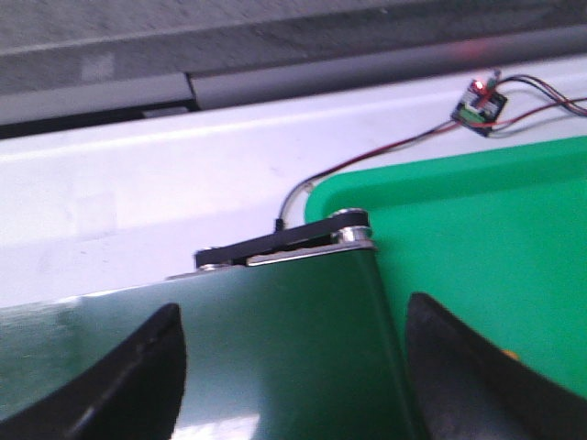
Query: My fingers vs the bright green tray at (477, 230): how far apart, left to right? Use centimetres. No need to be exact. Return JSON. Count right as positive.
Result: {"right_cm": 14}
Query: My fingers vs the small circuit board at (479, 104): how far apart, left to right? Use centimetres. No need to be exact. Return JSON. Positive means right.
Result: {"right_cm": 16}
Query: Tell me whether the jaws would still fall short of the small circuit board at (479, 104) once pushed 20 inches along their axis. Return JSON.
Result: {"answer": false}
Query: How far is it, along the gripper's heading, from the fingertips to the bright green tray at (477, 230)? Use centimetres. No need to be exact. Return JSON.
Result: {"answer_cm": 22}
